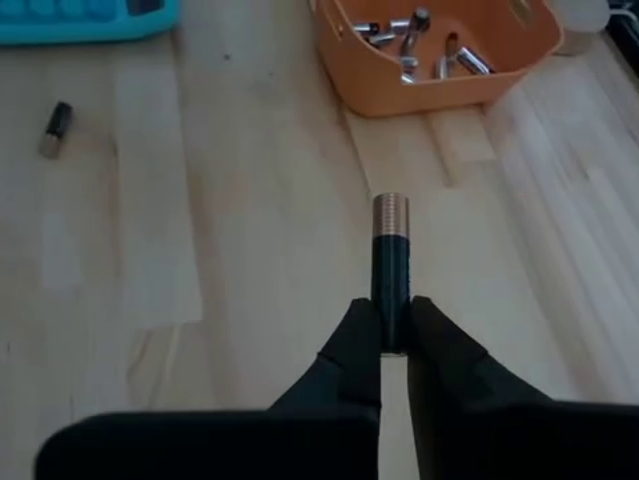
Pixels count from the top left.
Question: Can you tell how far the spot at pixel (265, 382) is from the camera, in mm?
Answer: Close to 271 mm.

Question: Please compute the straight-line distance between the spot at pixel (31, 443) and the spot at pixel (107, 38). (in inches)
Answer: About 11.6 in.

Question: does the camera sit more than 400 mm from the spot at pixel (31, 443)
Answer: Nope

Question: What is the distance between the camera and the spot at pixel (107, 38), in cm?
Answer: The depth is 35.5 cm.

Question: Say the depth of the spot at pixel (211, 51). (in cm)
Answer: 38.4 cm, roughly.

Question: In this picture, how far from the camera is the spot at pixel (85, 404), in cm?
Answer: About 24.8 cm.

